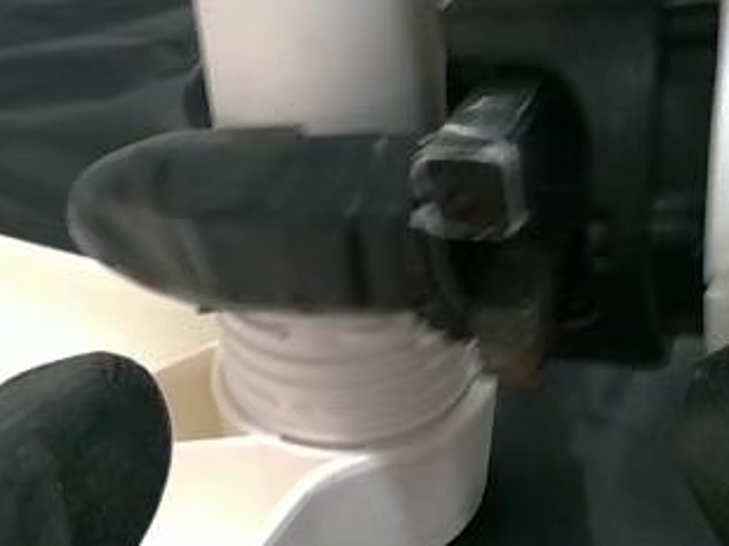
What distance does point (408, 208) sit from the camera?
0.369 ft

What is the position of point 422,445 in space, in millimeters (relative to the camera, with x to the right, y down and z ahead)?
(11, 32, 174)

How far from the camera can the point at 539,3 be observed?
4.69 inches

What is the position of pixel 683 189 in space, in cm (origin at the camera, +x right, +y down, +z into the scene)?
(3.8, -1.0, 11.4)

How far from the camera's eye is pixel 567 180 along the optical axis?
0.118 metres

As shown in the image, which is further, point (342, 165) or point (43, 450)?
point (342, 165)

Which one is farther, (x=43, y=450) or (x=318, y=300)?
(x=318, y=300)

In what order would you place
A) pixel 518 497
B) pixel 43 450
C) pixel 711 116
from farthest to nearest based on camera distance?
pixel 518 497, pixel 711 116, pixel 43 450

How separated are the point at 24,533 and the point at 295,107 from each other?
8.4cm

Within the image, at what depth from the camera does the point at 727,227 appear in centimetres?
10.7

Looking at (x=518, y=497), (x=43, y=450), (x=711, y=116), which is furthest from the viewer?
(x=518, y=497)

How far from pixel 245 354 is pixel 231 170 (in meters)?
0.049

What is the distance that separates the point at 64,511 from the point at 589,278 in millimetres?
75

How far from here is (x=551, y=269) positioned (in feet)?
0.388

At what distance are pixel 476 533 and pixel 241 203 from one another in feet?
0.329

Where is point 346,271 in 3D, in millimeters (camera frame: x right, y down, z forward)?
(-2, 0, 120)

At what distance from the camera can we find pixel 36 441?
0.074 metres

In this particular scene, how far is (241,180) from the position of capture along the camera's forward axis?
127 mm

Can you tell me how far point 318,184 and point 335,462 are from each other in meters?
0.067

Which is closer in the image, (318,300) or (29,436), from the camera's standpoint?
(29,436)

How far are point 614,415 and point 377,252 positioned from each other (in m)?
0.119

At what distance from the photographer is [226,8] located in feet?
0.453

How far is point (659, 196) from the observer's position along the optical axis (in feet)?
0.380
